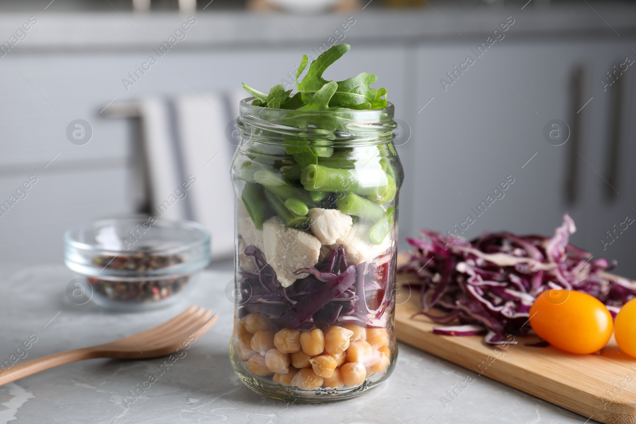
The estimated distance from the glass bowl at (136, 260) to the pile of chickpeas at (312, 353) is seventeen centimetres.
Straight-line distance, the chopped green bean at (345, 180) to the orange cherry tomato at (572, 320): fifteen centimetres.
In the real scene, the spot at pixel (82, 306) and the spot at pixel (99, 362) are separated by nine centimetres, point to point.
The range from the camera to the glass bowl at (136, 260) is fifty-six centimetres.
